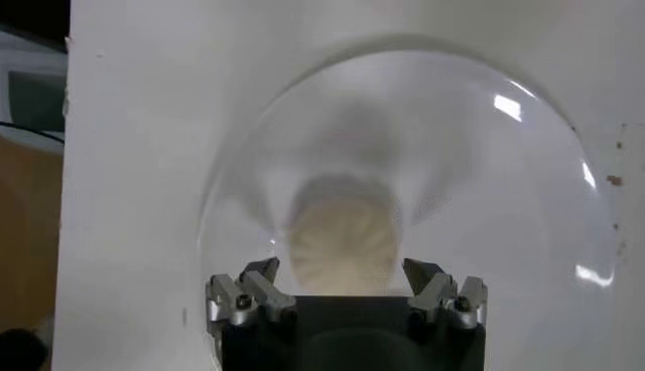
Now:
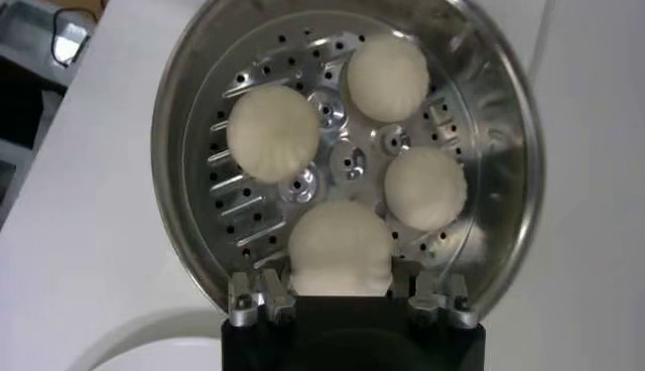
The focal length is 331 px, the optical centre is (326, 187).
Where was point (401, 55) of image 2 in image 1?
out of view
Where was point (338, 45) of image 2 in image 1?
out of view
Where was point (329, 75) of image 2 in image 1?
out of view
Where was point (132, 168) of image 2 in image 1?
out of view
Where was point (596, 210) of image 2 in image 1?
out of view
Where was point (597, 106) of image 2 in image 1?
out of view
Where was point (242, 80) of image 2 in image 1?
out of view
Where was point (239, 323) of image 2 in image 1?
on the gripper
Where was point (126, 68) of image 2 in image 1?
out of view
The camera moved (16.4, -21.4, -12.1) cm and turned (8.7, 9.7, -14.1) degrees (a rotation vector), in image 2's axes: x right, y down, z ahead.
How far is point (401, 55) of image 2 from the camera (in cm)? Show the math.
Same point in image 1: out of view, so can't triangulate
Depth by eye: about 27.1 cm
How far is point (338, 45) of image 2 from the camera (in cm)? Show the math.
Same point in image 1: out of view, so can't triangulate
Depth by eye: about 30.8 cm
